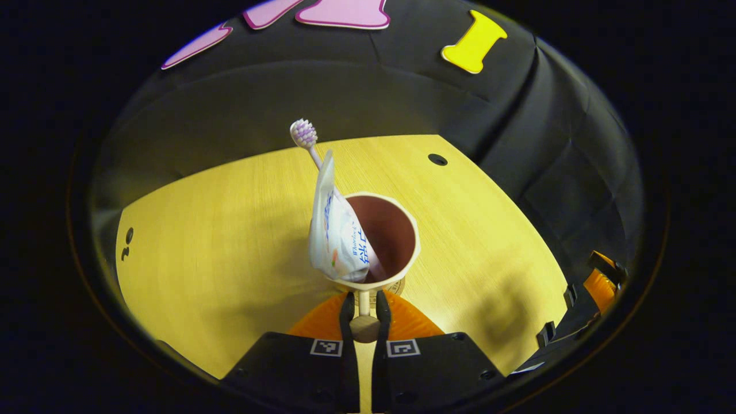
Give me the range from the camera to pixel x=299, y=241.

~0.248 m

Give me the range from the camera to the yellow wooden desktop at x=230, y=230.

~0.234 m

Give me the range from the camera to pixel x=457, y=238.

~0.286 m

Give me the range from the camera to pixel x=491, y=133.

~0.522 m

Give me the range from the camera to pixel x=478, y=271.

~0.248 m

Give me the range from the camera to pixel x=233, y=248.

~0.217 m

